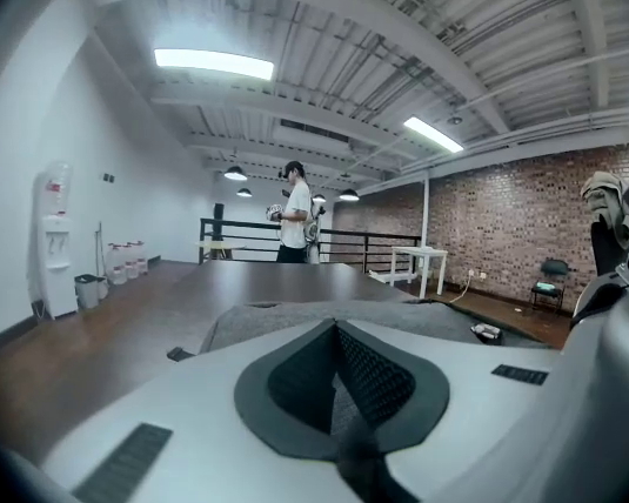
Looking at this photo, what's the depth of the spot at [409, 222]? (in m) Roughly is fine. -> Around 4.44 meters.
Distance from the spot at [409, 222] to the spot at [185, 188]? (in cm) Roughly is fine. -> I get 613 centimeters.
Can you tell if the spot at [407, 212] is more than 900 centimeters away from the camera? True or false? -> false
